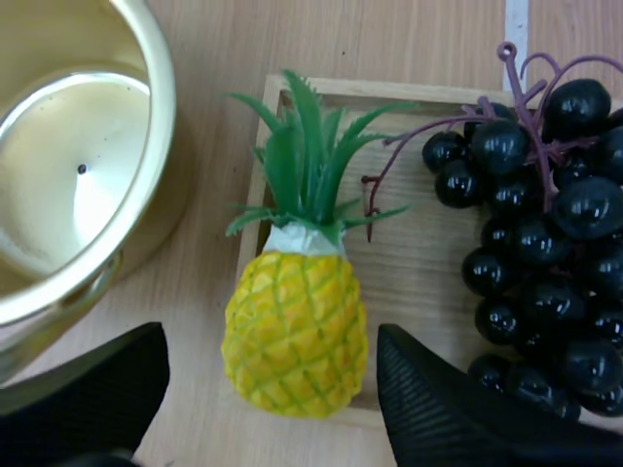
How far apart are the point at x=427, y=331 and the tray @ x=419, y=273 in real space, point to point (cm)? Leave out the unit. 2.8
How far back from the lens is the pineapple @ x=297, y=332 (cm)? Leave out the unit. 12.8
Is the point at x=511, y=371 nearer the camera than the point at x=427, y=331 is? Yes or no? Yes.
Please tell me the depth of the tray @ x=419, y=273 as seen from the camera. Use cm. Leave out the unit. 18.4
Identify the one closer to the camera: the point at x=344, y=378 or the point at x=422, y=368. point at x=422, y=368
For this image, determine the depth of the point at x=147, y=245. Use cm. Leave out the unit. 18.8
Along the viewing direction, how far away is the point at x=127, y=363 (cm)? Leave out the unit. 9.3
